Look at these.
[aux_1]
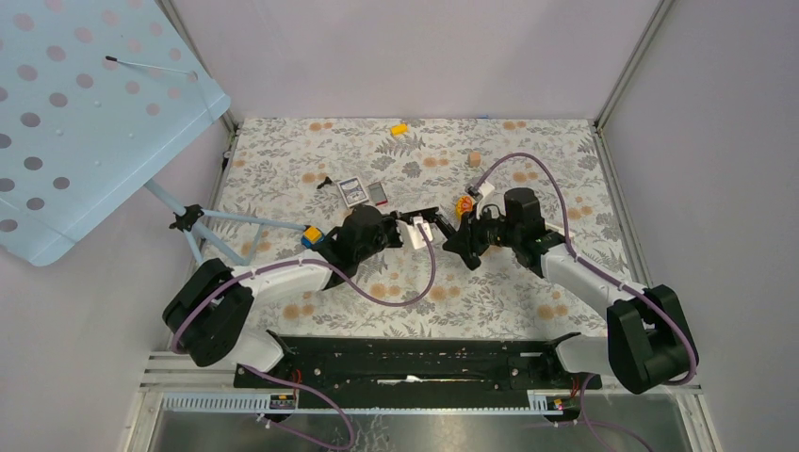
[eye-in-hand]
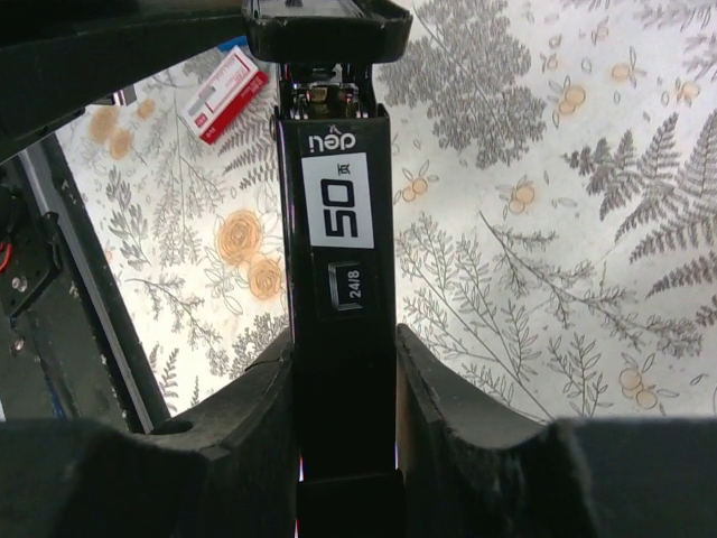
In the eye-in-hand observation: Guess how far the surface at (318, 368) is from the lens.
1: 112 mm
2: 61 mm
1: 112 mm
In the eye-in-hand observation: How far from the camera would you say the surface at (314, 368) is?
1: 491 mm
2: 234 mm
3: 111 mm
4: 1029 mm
3: 111 mm
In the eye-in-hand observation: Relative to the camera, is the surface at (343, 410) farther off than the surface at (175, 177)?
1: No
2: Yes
1: No
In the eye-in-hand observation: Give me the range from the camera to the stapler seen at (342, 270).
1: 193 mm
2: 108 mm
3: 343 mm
2: 108 mm
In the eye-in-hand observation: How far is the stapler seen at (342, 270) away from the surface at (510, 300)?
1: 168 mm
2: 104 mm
1: 168 mm
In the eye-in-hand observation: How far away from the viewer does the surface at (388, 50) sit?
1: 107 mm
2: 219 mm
1: 107 mm
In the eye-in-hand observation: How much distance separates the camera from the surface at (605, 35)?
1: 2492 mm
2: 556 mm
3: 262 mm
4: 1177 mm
3: 262 mm
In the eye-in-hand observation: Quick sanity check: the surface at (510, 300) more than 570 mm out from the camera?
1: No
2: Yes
1: No
